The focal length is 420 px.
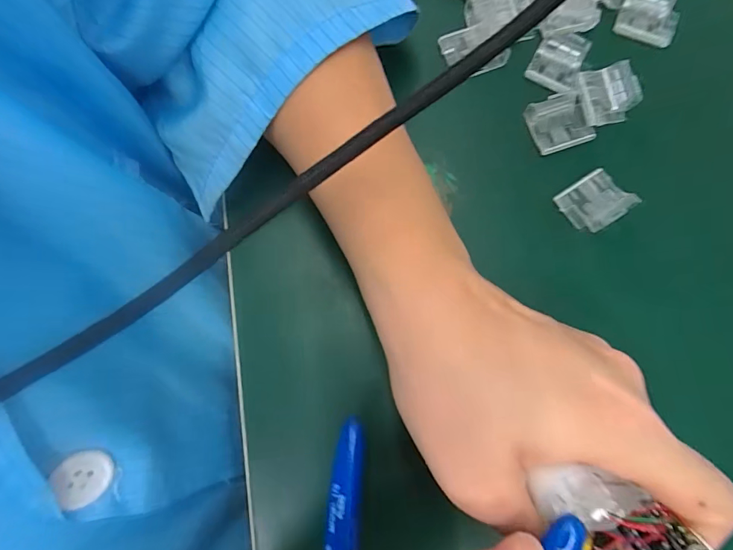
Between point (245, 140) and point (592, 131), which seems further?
point (592, 131)

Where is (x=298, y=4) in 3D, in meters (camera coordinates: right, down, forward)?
(-0.025, -0.100, 0.155)

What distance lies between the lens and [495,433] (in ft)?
0.399

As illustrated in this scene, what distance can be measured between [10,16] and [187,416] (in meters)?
0.158

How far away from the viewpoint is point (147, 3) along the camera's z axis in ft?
0.482

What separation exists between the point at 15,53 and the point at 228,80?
6.3 cm

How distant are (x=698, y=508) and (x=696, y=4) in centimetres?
24.0

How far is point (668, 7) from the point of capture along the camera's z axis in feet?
0.723

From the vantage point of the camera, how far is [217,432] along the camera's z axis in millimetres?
212

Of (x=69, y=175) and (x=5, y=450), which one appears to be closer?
(x=5, y=450)

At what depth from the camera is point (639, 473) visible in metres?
0.121

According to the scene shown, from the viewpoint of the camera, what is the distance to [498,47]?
0.118m

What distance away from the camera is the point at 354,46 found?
0.525ft

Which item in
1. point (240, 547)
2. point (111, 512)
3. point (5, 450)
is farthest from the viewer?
point (240, 547)

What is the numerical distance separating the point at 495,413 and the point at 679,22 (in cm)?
23.5

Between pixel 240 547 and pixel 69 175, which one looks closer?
pixel 69 175

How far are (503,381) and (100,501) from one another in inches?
5.69

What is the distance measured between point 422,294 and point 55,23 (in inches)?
5.65

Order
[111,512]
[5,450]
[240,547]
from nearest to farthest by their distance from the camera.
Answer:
[5,450], [111,512], [240,547]

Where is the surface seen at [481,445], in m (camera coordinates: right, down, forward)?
(0.033, 0.049, 0.122)

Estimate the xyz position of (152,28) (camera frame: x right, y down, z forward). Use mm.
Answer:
(-78, -90, 154)

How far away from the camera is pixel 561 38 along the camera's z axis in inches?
8.52

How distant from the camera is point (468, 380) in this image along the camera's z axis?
0.128 metres
